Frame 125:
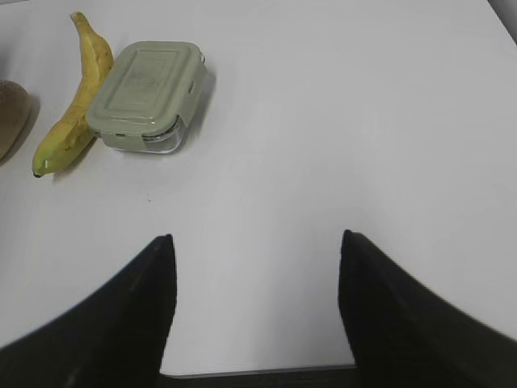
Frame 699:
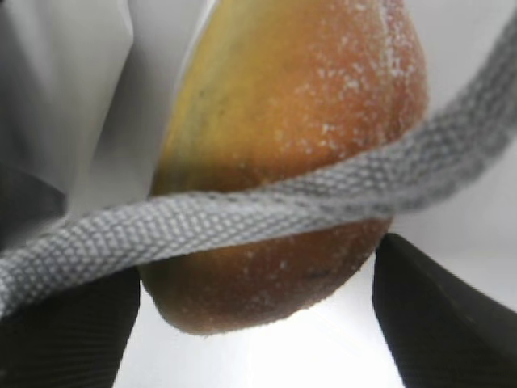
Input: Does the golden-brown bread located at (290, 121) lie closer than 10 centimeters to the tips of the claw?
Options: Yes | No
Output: Yes
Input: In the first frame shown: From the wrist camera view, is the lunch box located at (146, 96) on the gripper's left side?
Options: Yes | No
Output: Yes
